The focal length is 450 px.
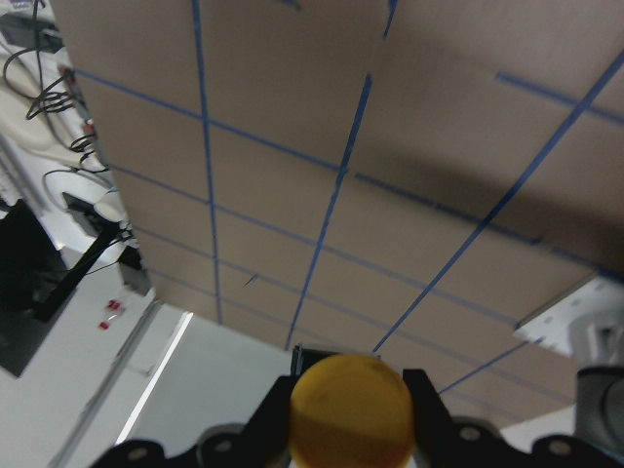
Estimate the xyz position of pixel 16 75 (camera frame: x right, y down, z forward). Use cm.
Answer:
(-56.8, -30.2, 85.8)

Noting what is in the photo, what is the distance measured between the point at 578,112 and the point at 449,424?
431 mm

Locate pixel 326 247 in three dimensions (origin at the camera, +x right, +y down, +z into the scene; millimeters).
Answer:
(21, 23, 800)

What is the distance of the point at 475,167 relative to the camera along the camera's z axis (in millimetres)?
543

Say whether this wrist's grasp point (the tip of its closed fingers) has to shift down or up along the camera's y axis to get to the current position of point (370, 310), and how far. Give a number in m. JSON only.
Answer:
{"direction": "down", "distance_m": 0.095}

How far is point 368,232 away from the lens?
0.72m

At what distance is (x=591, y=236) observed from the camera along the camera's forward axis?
0.57 m

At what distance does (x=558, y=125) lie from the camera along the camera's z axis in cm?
46.4

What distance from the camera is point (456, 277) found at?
2.396ft

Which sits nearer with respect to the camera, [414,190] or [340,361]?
[340,361]

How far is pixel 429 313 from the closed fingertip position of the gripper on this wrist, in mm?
710

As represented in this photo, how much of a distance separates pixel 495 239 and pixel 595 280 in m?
0.14

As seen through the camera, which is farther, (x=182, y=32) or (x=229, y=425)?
(x=182, y=32)

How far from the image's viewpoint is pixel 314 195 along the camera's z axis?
2.281 feet

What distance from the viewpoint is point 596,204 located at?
0.53 metres

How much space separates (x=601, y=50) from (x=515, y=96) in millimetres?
82

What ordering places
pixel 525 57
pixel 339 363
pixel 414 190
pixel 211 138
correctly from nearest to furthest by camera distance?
1. pixel 339 363
2. pixel 525 57
3. pixel 414 190
4. pixel 211 138

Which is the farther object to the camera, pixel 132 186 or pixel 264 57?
pixel 132 186

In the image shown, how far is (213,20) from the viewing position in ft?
1.69

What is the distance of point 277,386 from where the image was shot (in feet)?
0.47

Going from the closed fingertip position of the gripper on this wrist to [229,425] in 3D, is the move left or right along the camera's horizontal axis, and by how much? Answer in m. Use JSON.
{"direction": "left", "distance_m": 0.034}

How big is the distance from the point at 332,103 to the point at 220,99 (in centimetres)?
16.1

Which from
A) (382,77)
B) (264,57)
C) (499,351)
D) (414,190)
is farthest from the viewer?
(499,351)

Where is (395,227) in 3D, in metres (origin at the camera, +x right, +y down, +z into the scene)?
(0.123, -0.010, 0.688)

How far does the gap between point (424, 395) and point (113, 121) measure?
72.3 cm

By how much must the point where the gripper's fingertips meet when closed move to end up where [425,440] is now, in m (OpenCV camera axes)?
(0.018, -0.003, -0.041)

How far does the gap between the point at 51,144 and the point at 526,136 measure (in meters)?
0.95
